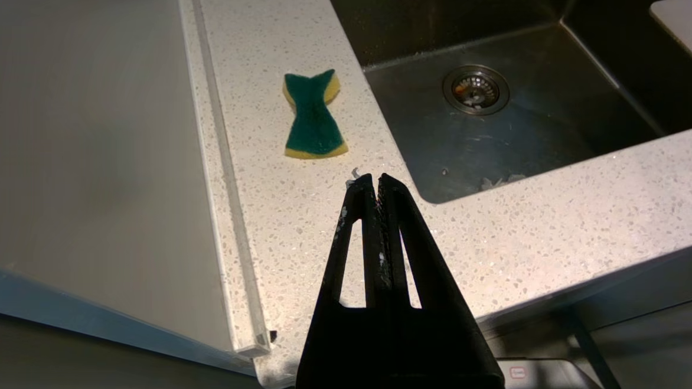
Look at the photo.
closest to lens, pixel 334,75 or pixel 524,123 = Pixel 334,75.
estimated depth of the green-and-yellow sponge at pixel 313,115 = 0.366 m.
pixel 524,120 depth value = 0.642 m.
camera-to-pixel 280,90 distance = 0.389 m.
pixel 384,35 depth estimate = 0.659 m.
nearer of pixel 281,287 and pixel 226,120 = Pixel 281,287.
